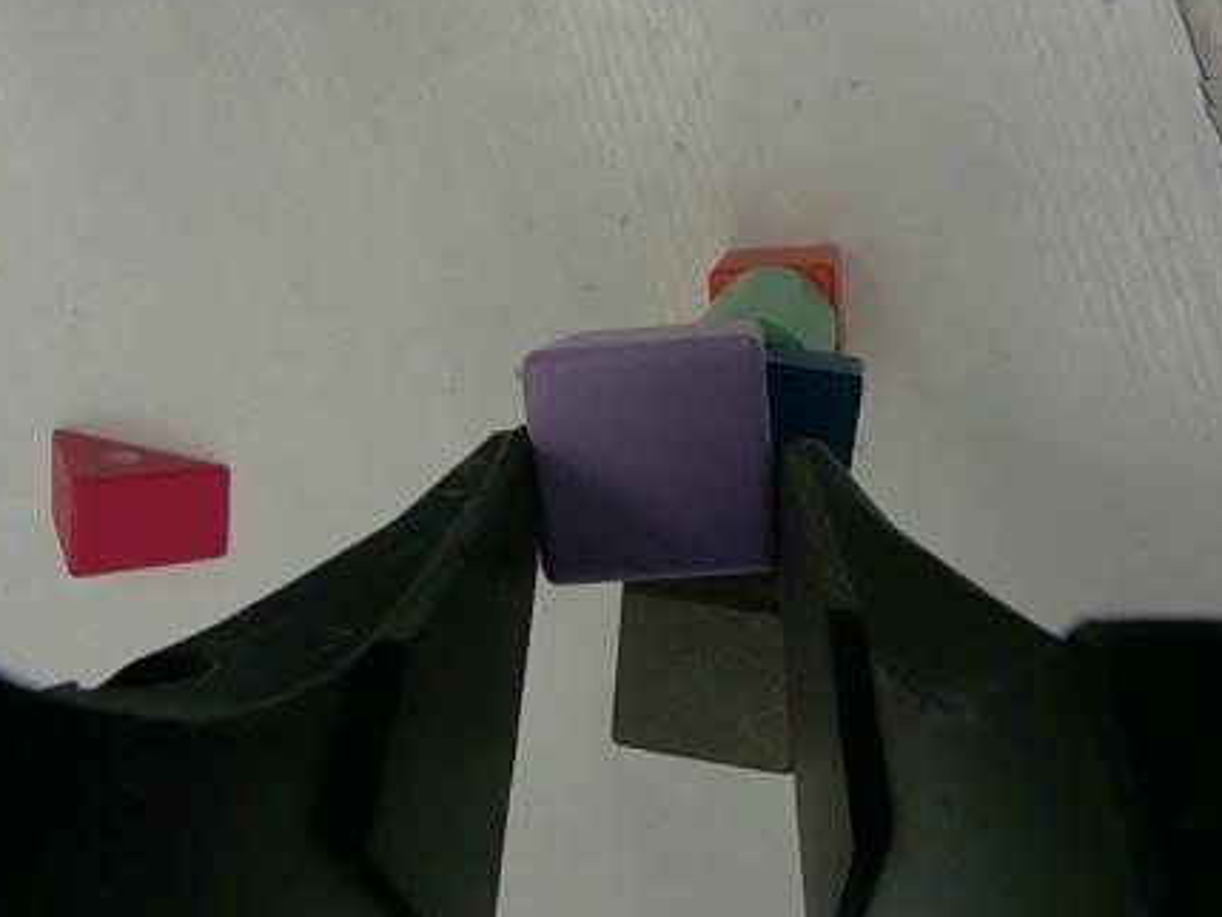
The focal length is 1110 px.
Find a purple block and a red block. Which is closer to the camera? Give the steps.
Purple block: at (650, 414), depth: about 14.0 cm
Red block: at (132, 505), depth: about 30.8 cm
Depths: 14.0 < 30.8
Closer to the camera: purple block
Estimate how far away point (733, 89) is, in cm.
27.6
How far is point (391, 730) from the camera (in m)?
0.082
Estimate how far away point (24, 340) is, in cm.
32.4
